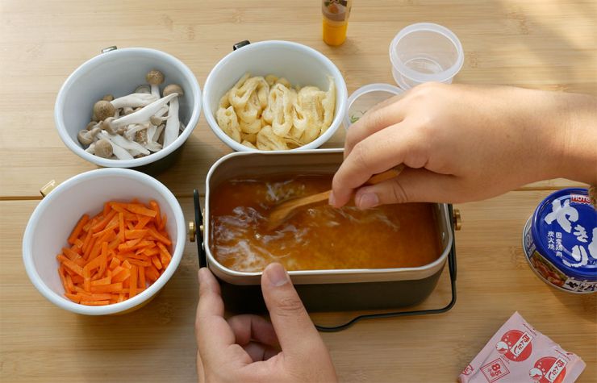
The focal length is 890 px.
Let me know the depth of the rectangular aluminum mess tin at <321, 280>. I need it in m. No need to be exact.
0.58m

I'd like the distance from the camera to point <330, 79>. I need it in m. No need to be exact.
0.69m

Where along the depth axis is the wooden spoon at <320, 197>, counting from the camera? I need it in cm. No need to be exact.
61cm

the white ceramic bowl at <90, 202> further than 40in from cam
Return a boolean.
false

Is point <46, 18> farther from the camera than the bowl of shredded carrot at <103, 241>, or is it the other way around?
point <46, 18>

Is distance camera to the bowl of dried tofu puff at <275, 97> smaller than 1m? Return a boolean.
true

